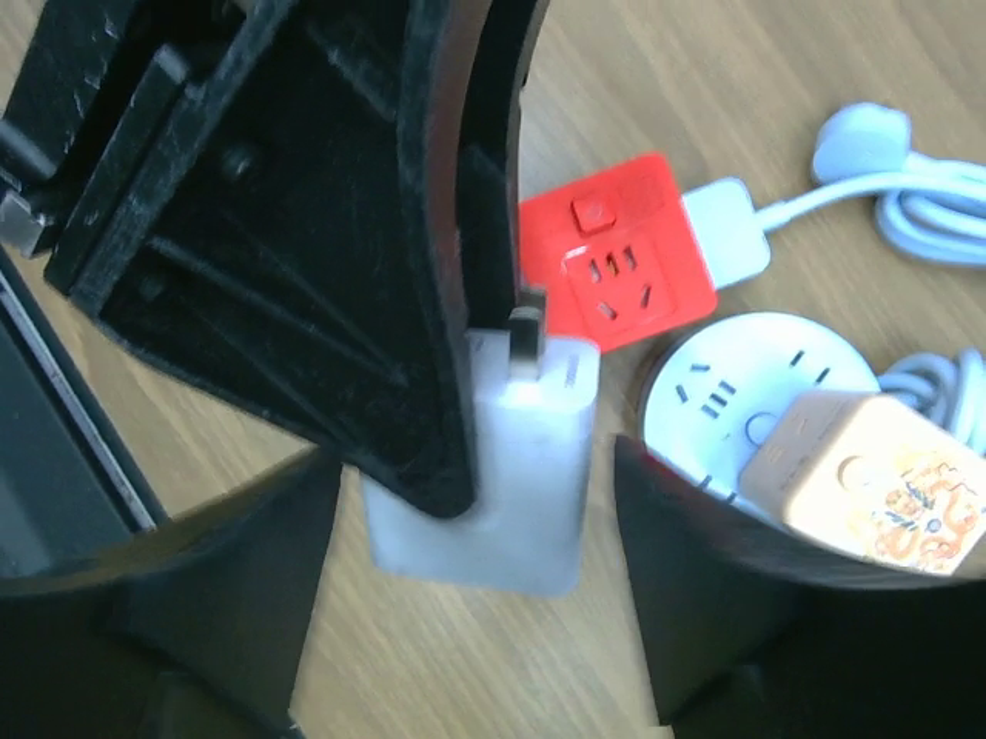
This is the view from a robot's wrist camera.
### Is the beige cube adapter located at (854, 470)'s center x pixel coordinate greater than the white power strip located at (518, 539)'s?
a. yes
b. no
a

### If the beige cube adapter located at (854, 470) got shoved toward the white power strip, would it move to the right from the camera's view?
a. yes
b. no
b

